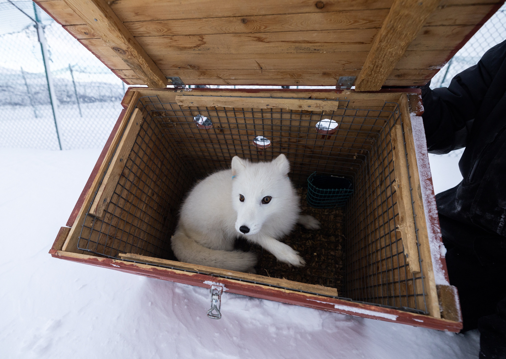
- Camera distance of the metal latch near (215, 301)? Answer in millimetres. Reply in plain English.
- The range from the camera to the metal latch near (215, 301) is 478 millimetres.
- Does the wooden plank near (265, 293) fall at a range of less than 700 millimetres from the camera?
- Yes
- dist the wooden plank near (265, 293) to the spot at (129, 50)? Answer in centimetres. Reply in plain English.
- Measured in 3D, the distance from the wooden plank near (265, 293) to the spot at (129, 50) is 57.2 centimetres.
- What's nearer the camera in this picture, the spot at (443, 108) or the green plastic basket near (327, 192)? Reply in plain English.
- In the depth comparison of the spot at (443, 108) and the green plastic basket near (327, 192), the closer one is the spot at (443, 108).
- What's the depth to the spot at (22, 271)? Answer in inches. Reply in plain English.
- From the viewpoint of this photo, the spot at (22, 271) is 29.6 inches away.
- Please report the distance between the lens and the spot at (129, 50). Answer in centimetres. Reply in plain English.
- The z-distance from the camera to the spot at (129, 50) is 57.7 centimetres.
